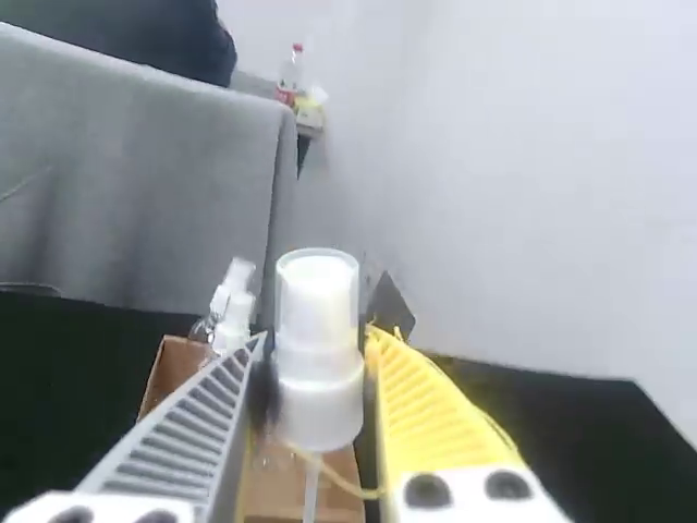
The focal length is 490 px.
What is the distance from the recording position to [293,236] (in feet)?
2.655

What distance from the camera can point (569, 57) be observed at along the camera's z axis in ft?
3.546

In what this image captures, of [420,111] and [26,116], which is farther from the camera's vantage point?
[420,111]

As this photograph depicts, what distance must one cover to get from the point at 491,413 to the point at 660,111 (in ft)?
2.124

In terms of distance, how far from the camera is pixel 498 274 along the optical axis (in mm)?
1170

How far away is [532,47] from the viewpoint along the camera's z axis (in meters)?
1.192

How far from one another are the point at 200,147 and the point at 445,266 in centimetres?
85.0

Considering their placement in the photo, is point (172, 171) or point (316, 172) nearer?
point (172, 171)

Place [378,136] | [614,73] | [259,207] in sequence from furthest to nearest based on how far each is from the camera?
[378,136] → [614,73] → [259,207]

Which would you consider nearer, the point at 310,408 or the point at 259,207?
the point at 310,408

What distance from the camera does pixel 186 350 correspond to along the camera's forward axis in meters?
0.430

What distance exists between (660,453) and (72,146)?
2.800 feet

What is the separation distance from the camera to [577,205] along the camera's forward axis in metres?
0.998

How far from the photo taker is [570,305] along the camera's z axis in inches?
38.45

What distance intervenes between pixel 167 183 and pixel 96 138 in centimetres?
10.1

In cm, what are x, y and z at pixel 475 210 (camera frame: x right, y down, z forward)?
(35.9, -11.6, 127.9)

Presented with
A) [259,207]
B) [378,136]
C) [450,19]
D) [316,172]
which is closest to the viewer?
[259,207]

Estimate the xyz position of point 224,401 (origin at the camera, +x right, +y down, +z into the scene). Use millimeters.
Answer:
(-23, 31, 104)

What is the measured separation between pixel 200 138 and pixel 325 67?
1.847 meters

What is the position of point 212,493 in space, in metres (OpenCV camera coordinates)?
(-0.020, 0.038, 0.080)

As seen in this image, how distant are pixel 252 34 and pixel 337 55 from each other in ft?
1.283

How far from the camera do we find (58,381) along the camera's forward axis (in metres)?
0.423

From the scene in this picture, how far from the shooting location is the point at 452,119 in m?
1.445
